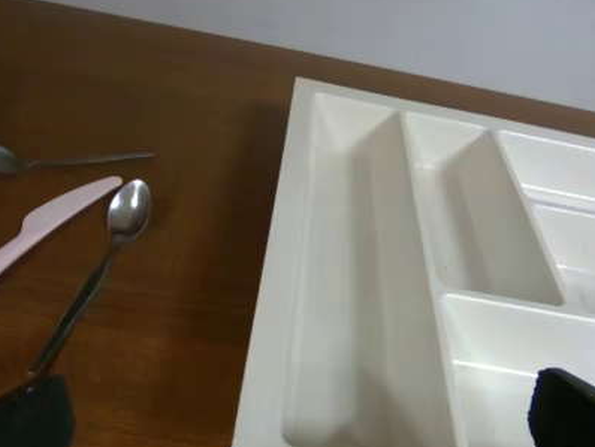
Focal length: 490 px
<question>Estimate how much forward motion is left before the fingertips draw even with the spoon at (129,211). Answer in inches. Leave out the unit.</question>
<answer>8.2</answer>
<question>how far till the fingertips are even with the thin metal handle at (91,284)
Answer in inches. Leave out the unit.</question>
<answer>6.4</answer>
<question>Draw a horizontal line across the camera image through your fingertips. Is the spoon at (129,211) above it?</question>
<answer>yes</answer>
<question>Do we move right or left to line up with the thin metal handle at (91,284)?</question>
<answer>left</answer>
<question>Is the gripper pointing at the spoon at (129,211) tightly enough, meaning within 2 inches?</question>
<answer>no</answer>
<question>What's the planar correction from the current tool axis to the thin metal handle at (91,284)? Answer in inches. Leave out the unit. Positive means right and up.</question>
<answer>(-4.8, -3.2)</answer>
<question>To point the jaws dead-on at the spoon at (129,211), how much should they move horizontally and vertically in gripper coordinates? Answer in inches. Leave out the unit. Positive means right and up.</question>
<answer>(-4.4, -2.2)</answer>
